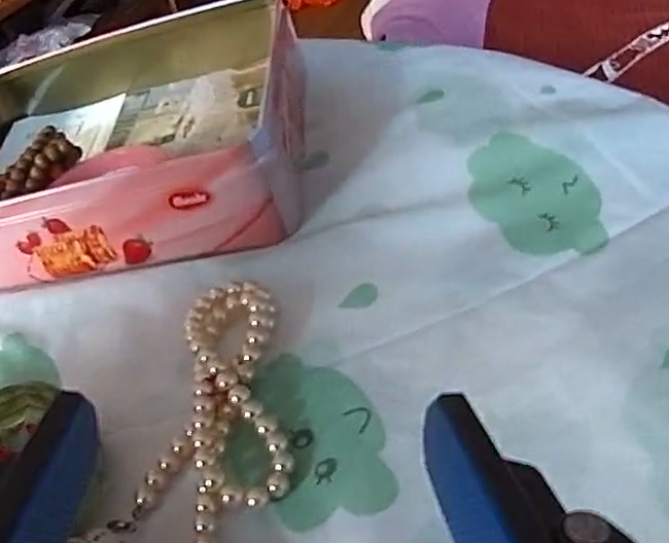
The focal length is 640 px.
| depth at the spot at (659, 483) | 0.138 m. |
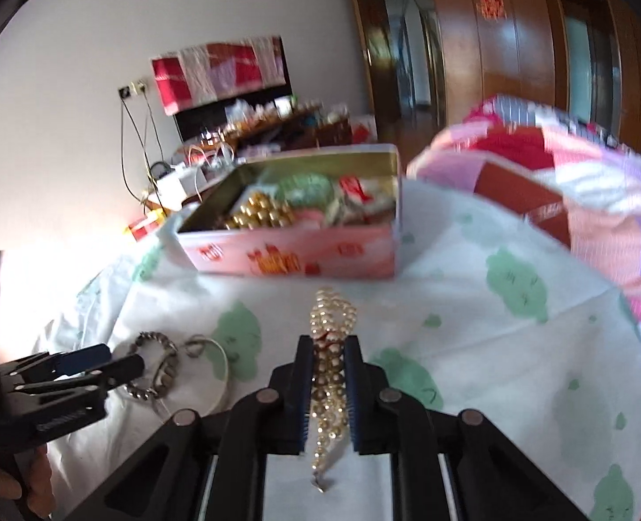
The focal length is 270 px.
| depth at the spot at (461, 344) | 0.144 m. |
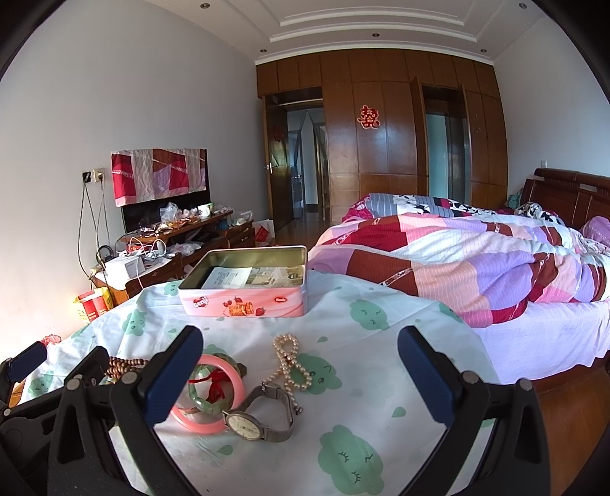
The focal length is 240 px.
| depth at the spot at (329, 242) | 0.979 m. |
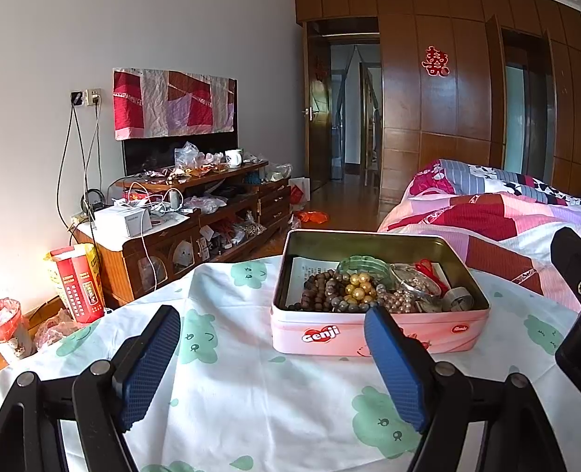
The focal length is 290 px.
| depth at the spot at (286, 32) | 2.555 m. |
